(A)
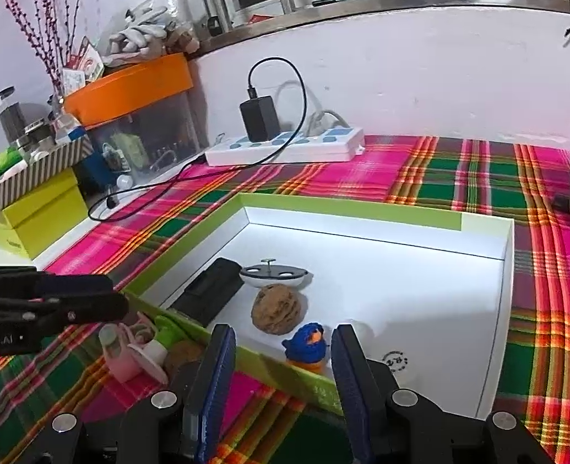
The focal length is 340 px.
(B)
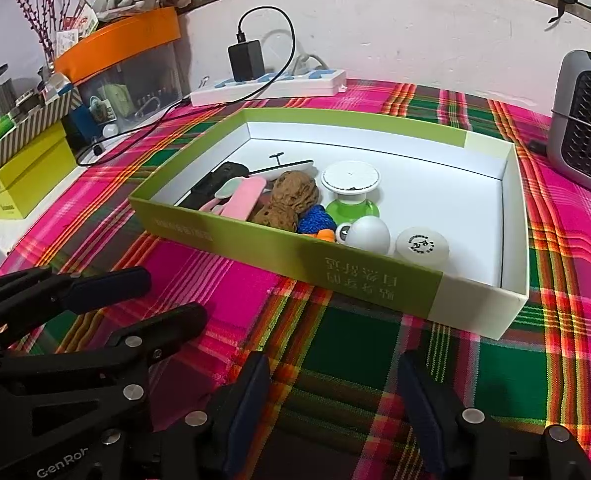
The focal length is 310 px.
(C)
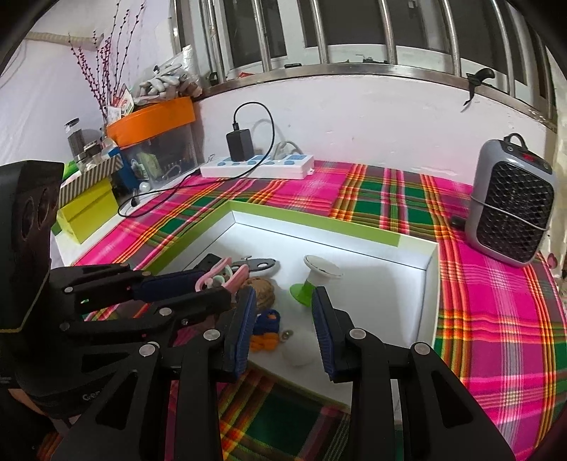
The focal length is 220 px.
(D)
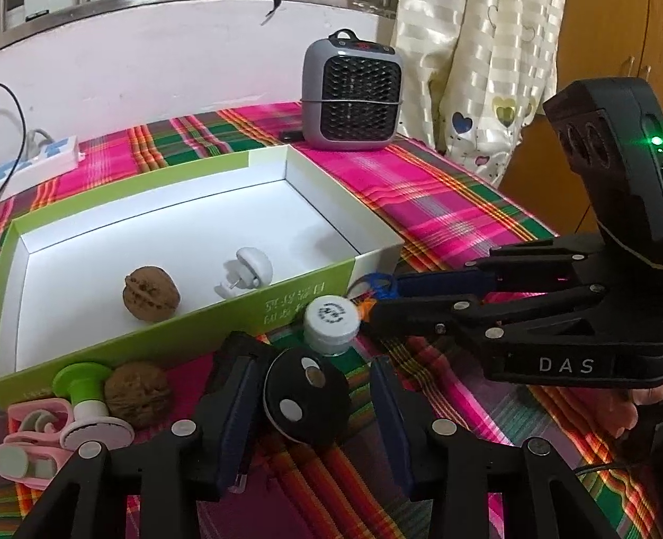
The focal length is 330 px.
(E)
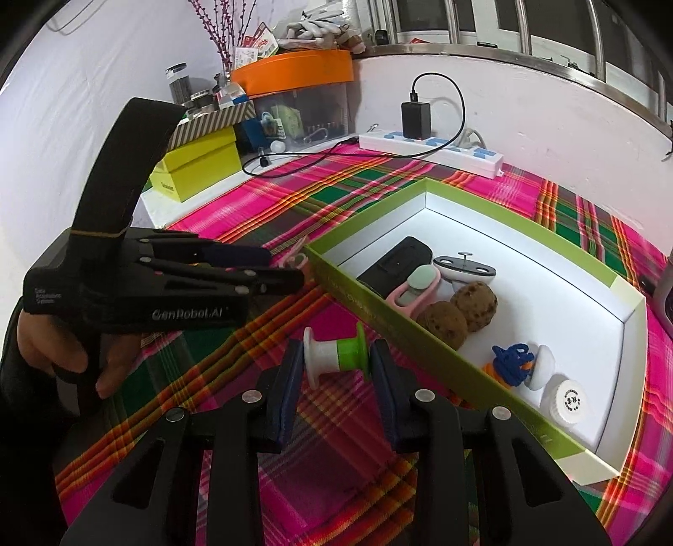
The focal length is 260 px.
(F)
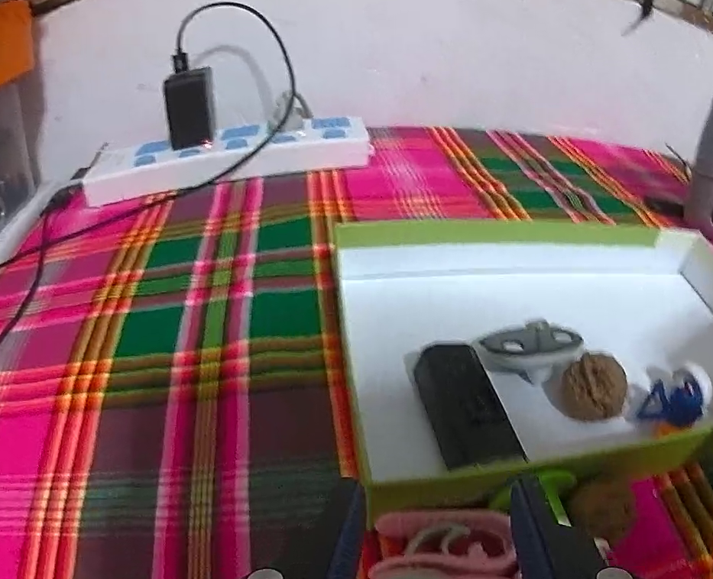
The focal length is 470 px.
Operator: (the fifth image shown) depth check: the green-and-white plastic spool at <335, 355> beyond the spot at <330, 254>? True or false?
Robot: false
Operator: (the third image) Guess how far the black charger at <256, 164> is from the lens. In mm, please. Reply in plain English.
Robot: Approximately 400 mm.
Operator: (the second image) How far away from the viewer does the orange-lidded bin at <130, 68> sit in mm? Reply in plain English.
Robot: 439 mm from the camera.
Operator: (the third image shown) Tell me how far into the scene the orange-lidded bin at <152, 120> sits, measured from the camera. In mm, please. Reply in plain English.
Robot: It's 390 mm away.
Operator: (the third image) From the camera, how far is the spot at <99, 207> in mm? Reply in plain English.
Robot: About 372 mm.
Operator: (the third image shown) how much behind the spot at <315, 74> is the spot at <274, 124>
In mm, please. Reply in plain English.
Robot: Something like 108 mm.
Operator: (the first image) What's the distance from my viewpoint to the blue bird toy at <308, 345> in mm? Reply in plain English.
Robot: It's 166 mm away.
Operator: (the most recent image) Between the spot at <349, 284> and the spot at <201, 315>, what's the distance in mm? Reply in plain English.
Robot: Roughly 82 mm.
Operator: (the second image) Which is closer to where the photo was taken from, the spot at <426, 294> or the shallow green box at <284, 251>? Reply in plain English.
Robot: Looks like the spot at <426, 294>.
